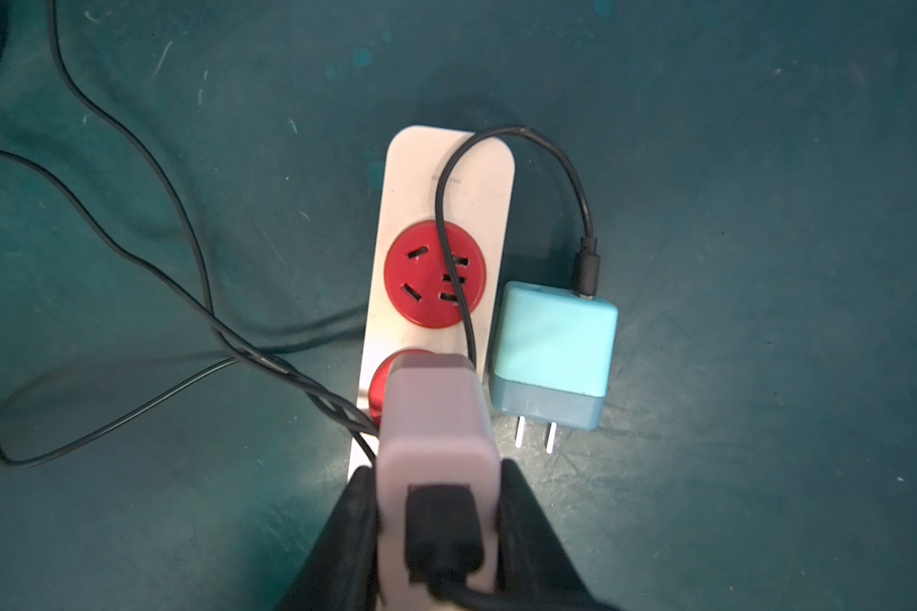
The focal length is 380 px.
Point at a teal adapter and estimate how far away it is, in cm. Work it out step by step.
Pixel: (556, 328)
Edges: (541, 420), (563, 289)
Size in pixels = sqrt((563 - 541)^2 + (420 - 289)^2) = 133 px
Actual size ≈ 4.8 cm
Depth = focal length * actual size / size in pixels = 380 * 4.8 / 133 = 13.7 cm
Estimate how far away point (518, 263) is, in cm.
16.4
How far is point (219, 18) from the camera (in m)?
0.167
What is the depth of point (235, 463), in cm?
19.0
